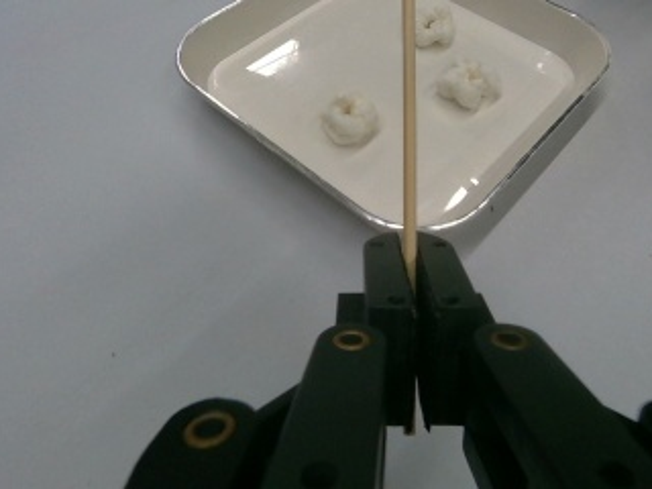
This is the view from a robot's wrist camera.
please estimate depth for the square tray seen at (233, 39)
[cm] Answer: 21.2 cm
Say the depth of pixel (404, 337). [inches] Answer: 2.9 in
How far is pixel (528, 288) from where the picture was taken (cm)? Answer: 15.0 cm
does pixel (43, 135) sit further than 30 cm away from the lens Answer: no
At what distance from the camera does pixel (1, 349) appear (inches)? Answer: 5.9 in
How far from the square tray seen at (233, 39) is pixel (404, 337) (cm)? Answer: 18.7 cm
